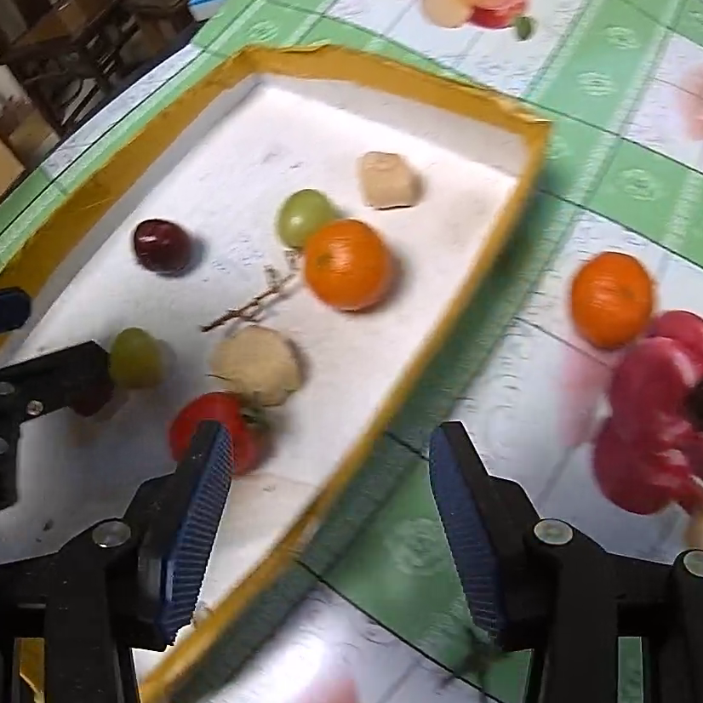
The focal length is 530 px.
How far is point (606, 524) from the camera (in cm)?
15.4
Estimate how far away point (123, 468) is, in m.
0.203
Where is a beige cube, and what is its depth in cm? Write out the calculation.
Location: (391, 182)
Edges: (360, 182), (418, 176)
Span in pixels = sqrt((418 - 360)^2 + (182 - 176)^2) = 58 px
Real span ≈ 2.7 cm
Distance = focal length * real span / span in pixels = 530 * 2.7 / 58 = 24.7 cm
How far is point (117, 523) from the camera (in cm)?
7.7
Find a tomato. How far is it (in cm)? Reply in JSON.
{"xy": [244, 425], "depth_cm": 17.9}
